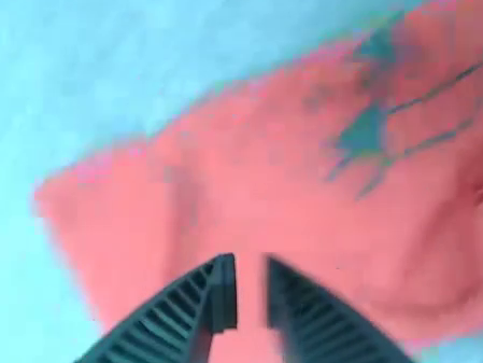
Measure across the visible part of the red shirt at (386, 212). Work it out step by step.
Physical size ≈ 14.7 cm
Endpoints: (313, 52), (444, 336)
Apparent size = sqrt((444 - 313)^2 + (336 - 52)^2) = 313 px
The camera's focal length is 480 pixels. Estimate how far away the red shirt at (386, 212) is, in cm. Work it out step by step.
Distance = focal length * physical size / apparent size = 480 * 14.7 / 313 = 22.5 cm
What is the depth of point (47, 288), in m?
0.276
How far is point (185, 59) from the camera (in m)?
0.250
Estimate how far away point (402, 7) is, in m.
0.223
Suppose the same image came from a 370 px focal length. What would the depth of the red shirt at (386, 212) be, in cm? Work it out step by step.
Distance = focal length * physical size / apparent size = 370 * 14.7 / 313 = 17.4 cm
